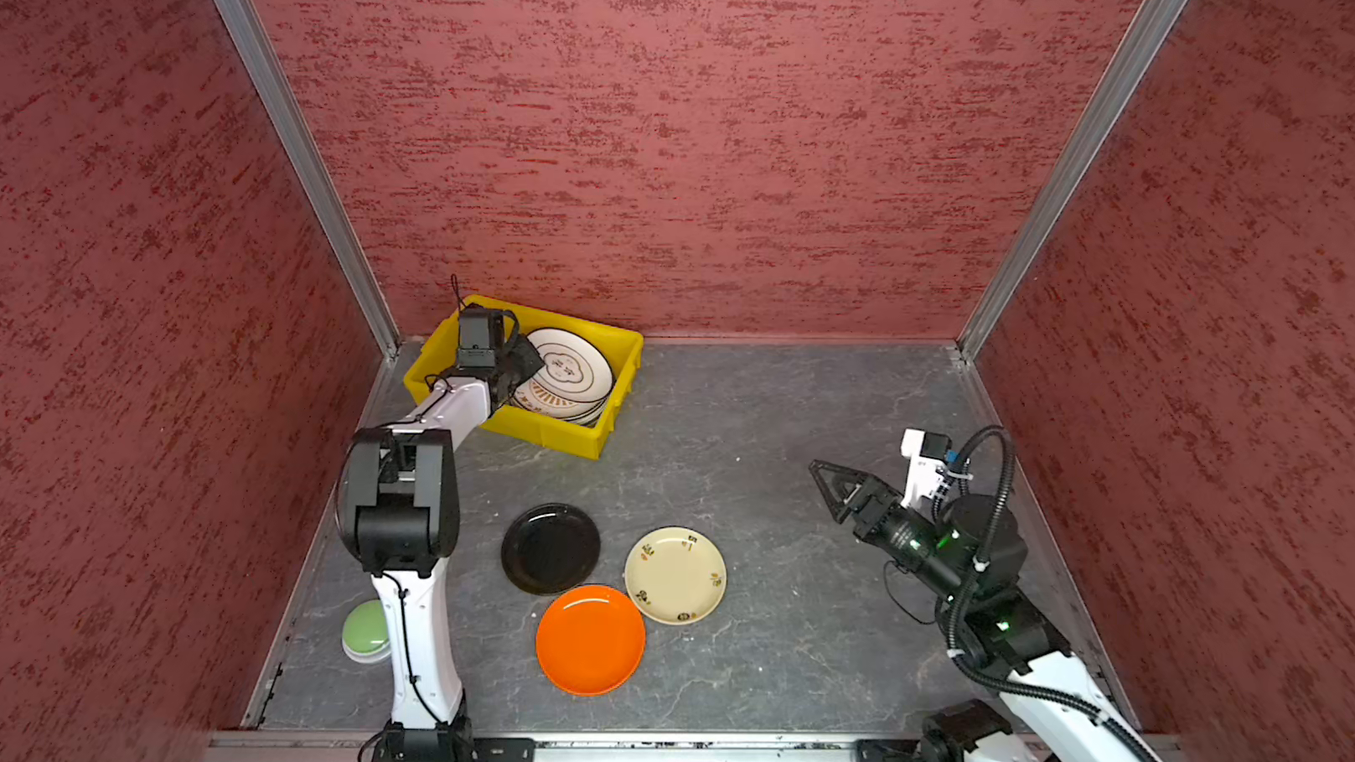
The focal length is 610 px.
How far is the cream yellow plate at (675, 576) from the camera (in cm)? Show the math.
True size ≈ 15.3 cm
Opposite edges: (675, 525), (675, 626)
Size in the image = 626 − 525 = 101 px
Depth = focal length × true size ÷ size in the image = 610 × 15.3 ÷ 101 = 92.4 cm
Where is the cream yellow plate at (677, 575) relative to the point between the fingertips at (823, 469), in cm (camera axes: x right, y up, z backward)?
-17.4, -17.9, -16.4
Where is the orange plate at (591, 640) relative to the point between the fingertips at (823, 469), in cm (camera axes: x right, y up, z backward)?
-29.8, -25.0, -9.6
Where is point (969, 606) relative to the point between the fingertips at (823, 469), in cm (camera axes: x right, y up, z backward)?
9.1, -11.0, 17.3
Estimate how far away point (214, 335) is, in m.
0.781
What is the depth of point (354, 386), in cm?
115.2
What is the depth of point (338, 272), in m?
1.106
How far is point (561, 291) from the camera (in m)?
1.189
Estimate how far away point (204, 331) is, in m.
0.762
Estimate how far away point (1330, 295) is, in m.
0.615
